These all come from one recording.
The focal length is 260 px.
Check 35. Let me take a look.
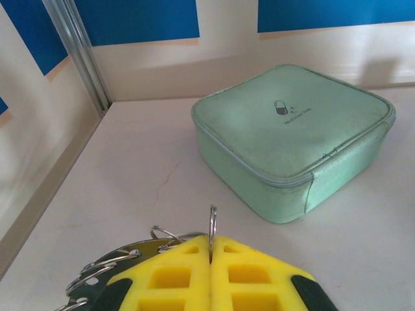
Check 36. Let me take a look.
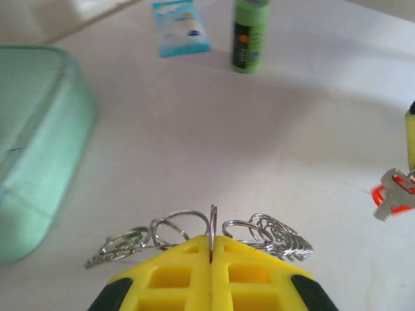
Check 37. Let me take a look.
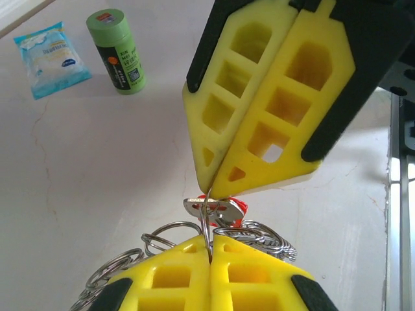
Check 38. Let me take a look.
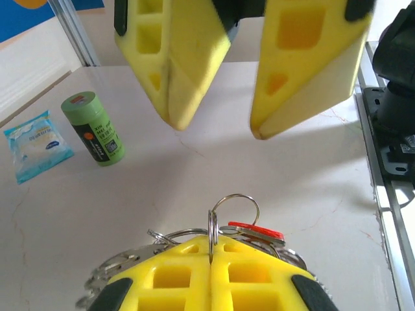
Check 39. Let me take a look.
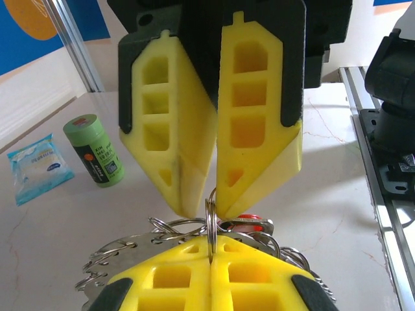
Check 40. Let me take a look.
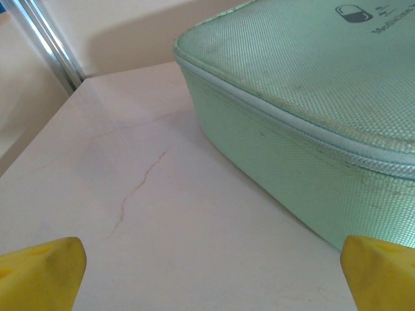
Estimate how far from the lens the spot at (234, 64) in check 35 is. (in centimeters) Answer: 58.5 cm
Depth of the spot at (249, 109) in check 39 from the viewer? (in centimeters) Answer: 7.9 cm
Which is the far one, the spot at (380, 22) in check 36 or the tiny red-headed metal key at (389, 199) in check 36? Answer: The spot at (380, 22) in check 36
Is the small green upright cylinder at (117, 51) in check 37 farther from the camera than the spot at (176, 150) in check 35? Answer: No
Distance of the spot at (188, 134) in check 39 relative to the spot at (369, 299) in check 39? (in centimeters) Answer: 23.9 cm
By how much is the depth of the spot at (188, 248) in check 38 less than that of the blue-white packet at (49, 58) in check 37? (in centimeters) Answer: 35.1 cm
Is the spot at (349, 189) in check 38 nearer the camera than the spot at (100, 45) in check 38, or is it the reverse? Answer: The spot at (349, 189) in check 38
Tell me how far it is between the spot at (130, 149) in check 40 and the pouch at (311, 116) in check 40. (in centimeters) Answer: 20.8 cm
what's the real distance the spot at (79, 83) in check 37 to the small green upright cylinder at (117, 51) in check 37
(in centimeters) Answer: 12.5 cm
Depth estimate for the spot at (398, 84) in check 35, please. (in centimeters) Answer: 58.9 cm
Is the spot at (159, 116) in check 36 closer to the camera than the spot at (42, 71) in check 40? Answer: Yes
